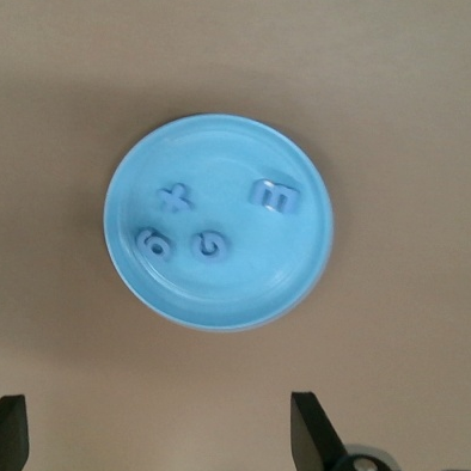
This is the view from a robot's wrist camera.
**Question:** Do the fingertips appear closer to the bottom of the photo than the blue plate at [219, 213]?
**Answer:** yes

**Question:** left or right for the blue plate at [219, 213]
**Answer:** right

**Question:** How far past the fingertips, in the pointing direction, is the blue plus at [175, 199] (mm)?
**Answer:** 261

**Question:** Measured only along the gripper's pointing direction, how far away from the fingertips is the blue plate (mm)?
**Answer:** 263

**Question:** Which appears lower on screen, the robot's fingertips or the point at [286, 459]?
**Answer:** the point at [286, 459]

